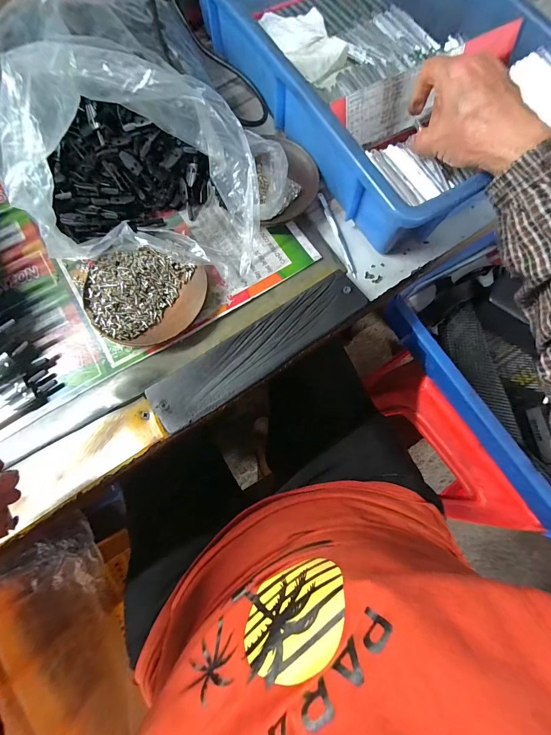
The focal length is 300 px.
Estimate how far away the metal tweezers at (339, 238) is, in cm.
32.8
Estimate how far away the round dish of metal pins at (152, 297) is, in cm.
28.4
